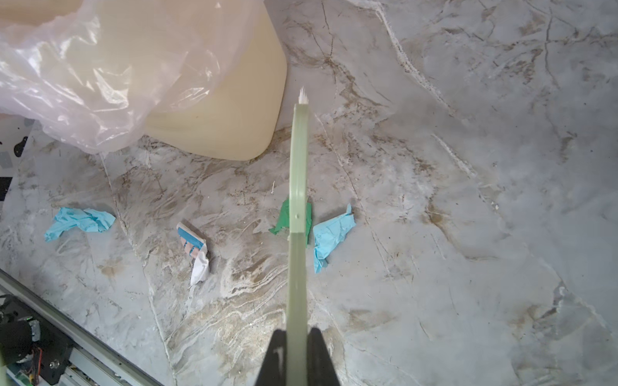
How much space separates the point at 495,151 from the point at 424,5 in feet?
0.697

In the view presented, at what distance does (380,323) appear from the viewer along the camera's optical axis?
31.4 cm

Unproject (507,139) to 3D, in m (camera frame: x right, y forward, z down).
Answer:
(0.229, 0.315, -0.059)

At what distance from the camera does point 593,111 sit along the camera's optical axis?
29.9 centimetres

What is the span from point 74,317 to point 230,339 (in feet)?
1.029

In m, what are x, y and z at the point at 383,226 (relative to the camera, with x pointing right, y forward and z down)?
(0.092, 0.333, 0.040)

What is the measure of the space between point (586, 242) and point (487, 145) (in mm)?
130

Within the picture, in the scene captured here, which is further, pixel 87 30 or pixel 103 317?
pixel 103 317

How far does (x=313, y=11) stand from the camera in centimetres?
41.6

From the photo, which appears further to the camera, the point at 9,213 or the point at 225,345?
the point at 9,213

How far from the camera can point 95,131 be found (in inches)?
6.71

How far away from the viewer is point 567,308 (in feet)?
0.899

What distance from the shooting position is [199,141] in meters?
0.300

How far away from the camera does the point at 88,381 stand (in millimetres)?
409

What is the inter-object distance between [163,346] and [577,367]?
19.55 inches

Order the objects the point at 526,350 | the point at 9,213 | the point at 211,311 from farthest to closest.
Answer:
the point at 9,213 > the point at 211,311 > the point at 526,350

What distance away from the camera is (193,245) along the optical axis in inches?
15.02
